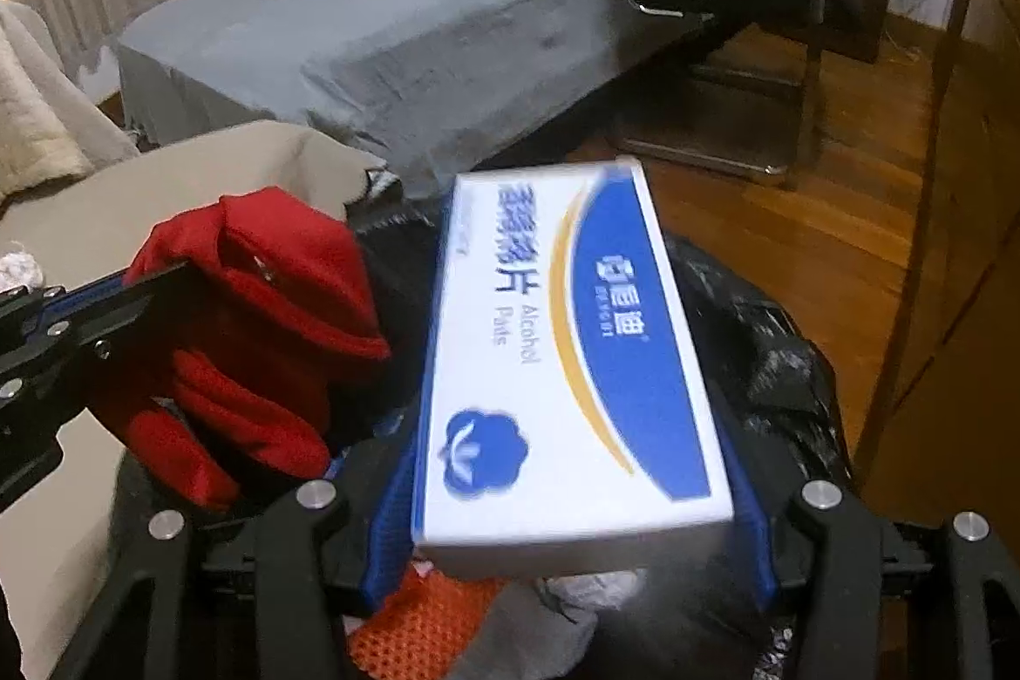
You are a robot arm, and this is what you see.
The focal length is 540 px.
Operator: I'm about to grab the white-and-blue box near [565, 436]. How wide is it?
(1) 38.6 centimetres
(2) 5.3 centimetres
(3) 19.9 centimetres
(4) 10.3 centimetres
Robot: 2
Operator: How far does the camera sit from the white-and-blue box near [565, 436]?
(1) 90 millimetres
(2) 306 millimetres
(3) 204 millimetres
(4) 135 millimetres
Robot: 1
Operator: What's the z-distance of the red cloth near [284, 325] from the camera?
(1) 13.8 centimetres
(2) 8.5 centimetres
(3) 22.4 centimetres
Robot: 1
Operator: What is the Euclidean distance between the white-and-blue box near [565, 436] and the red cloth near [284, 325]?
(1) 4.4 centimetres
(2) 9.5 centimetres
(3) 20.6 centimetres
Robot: 2
